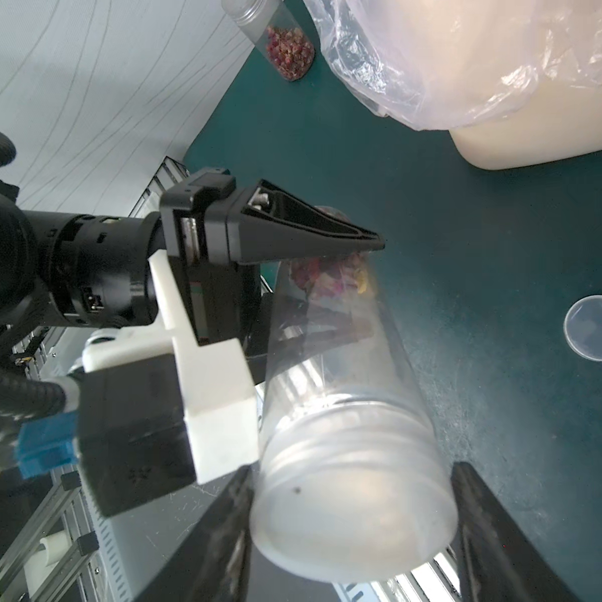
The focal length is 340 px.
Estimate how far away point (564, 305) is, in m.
0.327
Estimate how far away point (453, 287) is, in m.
0.377
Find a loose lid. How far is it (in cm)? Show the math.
Position in the image: (601, 326)
Edge pixels: (601, 295), (601, 361)
Size in pixels = 361 - 295 = 66 px
Real size: about 5.7 cm
Depth = focal length * real size / size in pixels = 340 * 5.7 / 66 = 29.4 cm
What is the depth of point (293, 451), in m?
0.080
